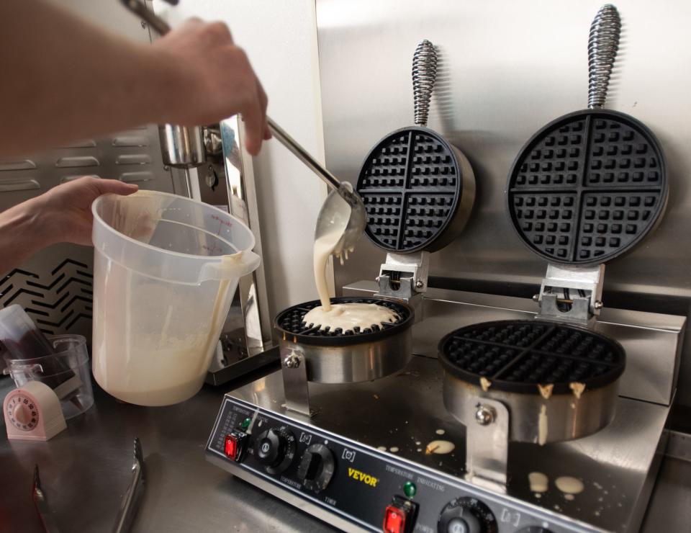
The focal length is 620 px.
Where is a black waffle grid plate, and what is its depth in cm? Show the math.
Pixel: (531, 355)
Opposite edges: (439, 351), (625, 361)
Span in the image = sqrt((625 - 439)^2 + (361 - 351)^2) = 186 px
Actual span: about 19.1 cm
Depth = focal length * actual span / span in the image = 620 * 19.1 / 186 = 63.7 cm
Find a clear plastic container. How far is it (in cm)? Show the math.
Pixel: (162, 292)
Opposite edges: (142, 404), (179, 196)
Span in the image = sqrt((179 - 142)^2 + (404 - 196)^2) = 211 px
Actual span: about 26.1 cm
Depth = focal length * actual span / span in the image = 620 * 26.1 / 211 = 76.7 cm
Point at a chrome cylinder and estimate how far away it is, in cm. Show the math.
Pixel: (535, 410)
Opposite edges: (445, 402), (613, 416)
Span in the image = sqrt((613 - 445)^2 + (416 - 402)^2) = 169 px
Actual span: about 15.5 cm
Depth = focal length * actual span / span in the image = 620 * 15.5 / 169 = 56.9 cm
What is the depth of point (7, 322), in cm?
94.9
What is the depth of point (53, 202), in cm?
93.0
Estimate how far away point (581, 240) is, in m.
0.76
